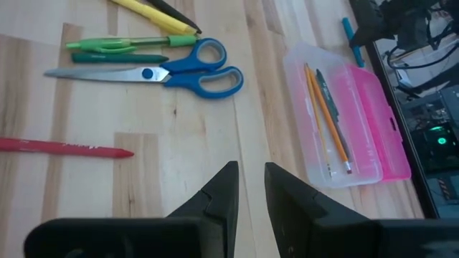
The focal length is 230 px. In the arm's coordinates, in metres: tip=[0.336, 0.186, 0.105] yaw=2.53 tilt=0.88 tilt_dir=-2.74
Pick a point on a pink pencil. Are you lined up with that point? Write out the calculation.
Pink pencil: pixel (11, 144)
Going straight down, the gripper lands at: (166, 190)
Error right in the image ≈ -0.112 m
Error up in the image ≈ 0.023 m
Image right, in the arm's axes = (cos(yaw), sin(yaw)) = (cos(2.53), sin(2.53)) = (-0.819, 0.574)
Image up, in the arm's axes = (-sin(yaw), cos(yaw)) = (-0.574, -0.819)
Move = error right · image right + error up · image up = -0.112 · (-0.819, 0.574) + 0.023 · (-0.574, -0.819) = (0.079, -0.083) m
Goal = tip + move = (0.336, 0.186) + (0.079, -0.083) = (0.415, 0.103) m
Length of the move = √(0.079² + (-0.083)²) = 0.115 m
Lined up (within 0.02 m)? 0.115 ≥ 0.02, so no
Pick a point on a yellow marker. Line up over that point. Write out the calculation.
Yellow marker: pixel (177, 28)
Going straight down, the gripper lands at: (166, 190)
Error right in the image ≈ -0.007 m, after correcting for the viewing angle (in raw pixels, the point is right of the landing spot)
Error up in the image ≈ 0.179 m
Image right, in the arm's axes = (cos(yaw), sin(yaw)) = (cos(2.53), sin(2.53)) = (-0.819, 0.574)
Image up, in the arm's axes = (-sin(yaw), cos(yaw)) = (-0.574, -0.819)
Move = error right · image right + error up · image up = -0.007 · (-0.819, 0.574) + 0.179 · (-0.574, -0.819) = (-0.097, -0.151) m
Goal = tip + move = (0.336, 0.186) + (-0.097, -0.151) = (0.239, 0.035) m
Length of the move = √((-0.097)² + (-0.151)²) = 0.179 m
Lined up before moving (within 0.02 m)? 0.179 ≥ 0.02, so no
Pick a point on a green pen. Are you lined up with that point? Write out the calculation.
Green pen: pixel (117, 45)
Going straight down, the gripper lands at: (166, 190)
Error right in the image ≈ -0.062 m
Error up in the image ≈ 0.129 m
Image right, in the arm's axes = (cos(yaw), sin(yaw)) = (cos(2.53), sin(2.53)) = (-0.819, 0.574)
Image up, in the arm's axes = (-sin(yaw), cos(yaw)) = (-0.574, -0.819)
Move = error right · image right + error up · image up = -0.062 · (-0.819, 0.574) + 0.129 · (-0.574, -0.819) = (-0.023, -0.141) m
Goal = tip + move = (0.336, 0.186) + (-0.023, -0.141) = (0.313, 0.045) m
Length of the move = √((-0.023)² + (-0.141)²) = 0.143 m
Lined up (within 0.02 m)? 0.143 ≥ 0.02, so no
